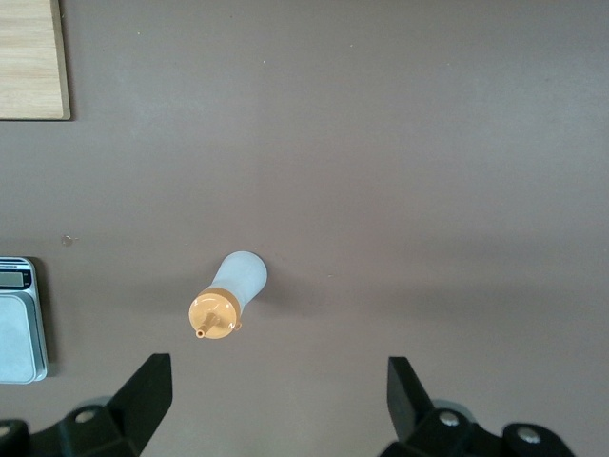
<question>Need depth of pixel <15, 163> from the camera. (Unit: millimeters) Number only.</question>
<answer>537</answer>
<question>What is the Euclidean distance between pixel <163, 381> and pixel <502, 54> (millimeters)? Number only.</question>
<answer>540</answer>
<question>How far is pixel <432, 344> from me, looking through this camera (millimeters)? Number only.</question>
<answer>559</answer>
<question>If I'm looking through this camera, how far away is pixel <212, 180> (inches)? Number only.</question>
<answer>20.8</answer>
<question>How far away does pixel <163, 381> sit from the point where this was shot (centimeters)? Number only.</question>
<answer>14.3</answer>
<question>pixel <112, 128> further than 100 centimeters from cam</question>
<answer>nope</answer>
